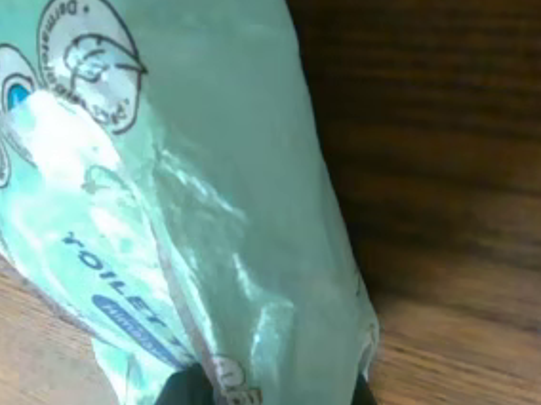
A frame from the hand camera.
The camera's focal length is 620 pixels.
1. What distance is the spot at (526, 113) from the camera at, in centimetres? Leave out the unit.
7.0
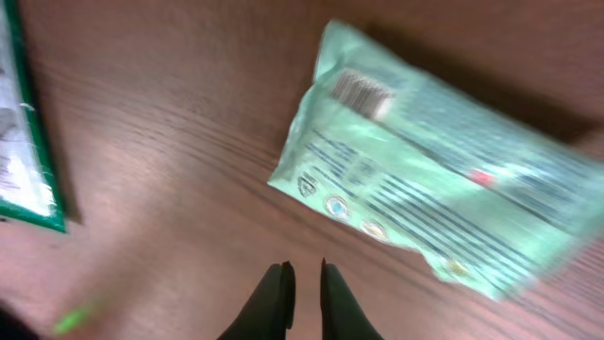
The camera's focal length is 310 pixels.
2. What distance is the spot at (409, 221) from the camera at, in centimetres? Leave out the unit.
12.4
